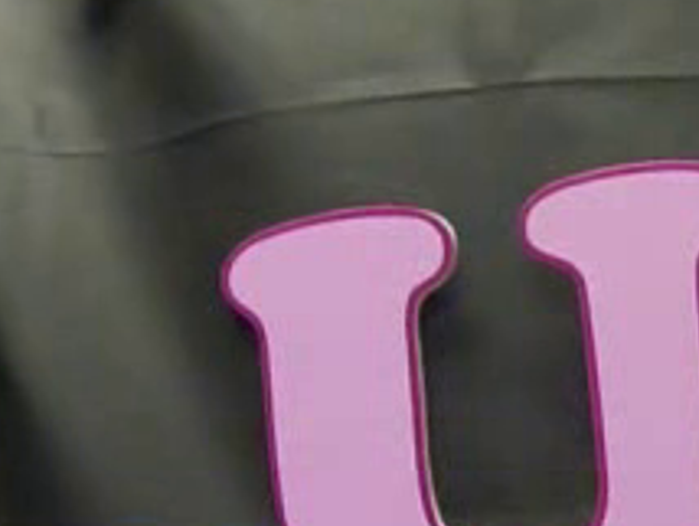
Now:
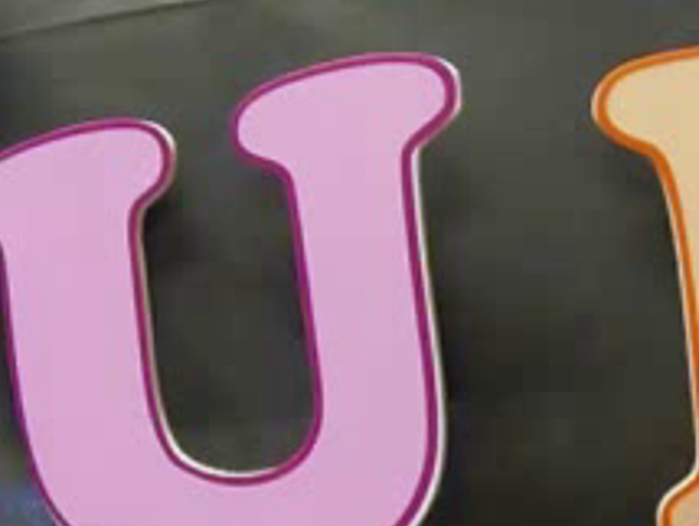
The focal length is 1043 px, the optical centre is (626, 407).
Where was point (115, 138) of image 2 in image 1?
[392, 225]
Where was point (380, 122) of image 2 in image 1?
[675, 228]
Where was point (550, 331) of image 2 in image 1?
out of view
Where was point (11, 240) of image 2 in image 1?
[273, 319]
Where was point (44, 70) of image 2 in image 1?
[306, 148]
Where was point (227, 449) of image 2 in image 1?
out of view
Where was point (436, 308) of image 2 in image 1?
out of view
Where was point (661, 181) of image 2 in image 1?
out of view
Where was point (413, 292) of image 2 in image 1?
out of view
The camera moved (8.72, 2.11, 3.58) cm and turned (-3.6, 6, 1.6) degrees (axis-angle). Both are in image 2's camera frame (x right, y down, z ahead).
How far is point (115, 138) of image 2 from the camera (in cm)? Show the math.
Match in image 1: (392, 225)
Lens distortion: too large to triangulate
Estimated depth ≈ 53.5 cm
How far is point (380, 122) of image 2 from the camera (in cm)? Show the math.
Match in image 1: (675, 228)
Lens distortion: too large to triangulate
Estimated depth ≈ 51.1 cm
